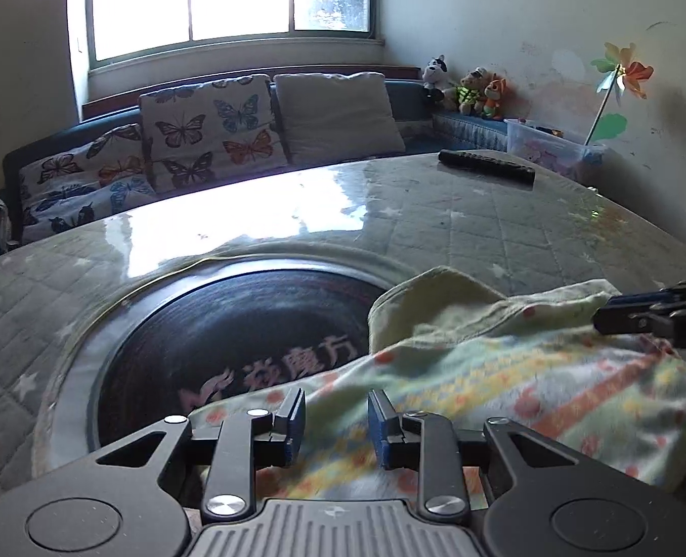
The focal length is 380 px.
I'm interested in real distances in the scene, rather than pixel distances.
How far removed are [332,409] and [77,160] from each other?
1657 mm

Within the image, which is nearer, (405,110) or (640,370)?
(640,370)

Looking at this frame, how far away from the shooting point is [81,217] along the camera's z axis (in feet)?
3.796

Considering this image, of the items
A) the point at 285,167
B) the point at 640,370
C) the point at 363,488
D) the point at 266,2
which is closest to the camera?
the point at 363,488

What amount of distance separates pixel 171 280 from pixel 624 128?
158.4 centimetres

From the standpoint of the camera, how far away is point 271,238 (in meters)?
0.355

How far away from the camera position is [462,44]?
1.853 m

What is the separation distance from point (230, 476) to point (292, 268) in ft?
0.810

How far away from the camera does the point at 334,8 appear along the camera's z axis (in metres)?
2.288

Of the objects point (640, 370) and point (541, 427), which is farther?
point (640, 370)

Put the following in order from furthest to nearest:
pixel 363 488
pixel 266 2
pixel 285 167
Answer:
pixel 266 2 → pixel 285 167 → pixel 363 488

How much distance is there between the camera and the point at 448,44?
1.944 m

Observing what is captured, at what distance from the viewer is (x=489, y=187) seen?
0.500 m

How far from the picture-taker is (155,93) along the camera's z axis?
1349 millimetres

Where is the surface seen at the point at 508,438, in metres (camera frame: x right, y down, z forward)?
(0.042, 0.040, 0.083)

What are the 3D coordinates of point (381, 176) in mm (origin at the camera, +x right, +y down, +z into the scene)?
(54, -145, 515)

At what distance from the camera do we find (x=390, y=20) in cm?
231.0

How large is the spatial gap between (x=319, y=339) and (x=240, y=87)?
5.257ft

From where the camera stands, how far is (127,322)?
0.252 meters

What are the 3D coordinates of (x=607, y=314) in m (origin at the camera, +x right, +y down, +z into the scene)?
(0.169, 0.020, 0.196)

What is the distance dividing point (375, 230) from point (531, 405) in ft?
0.800

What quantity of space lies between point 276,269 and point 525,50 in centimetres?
196.0

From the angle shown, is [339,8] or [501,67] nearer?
[501,67]
